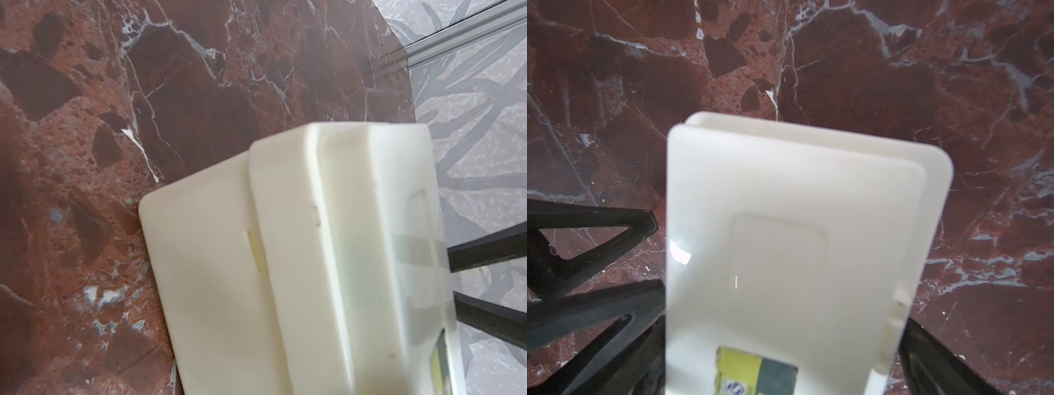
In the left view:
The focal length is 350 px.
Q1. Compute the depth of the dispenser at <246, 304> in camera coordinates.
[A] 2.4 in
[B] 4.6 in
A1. B

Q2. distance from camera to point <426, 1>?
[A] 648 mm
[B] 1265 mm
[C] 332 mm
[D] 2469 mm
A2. A

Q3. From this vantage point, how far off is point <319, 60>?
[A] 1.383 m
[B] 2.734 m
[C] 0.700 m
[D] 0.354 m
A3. D

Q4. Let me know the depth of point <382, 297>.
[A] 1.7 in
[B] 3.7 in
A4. B

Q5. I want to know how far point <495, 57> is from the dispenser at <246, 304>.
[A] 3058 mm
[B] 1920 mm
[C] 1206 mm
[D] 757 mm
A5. D

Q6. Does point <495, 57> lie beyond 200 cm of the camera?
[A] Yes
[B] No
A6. B

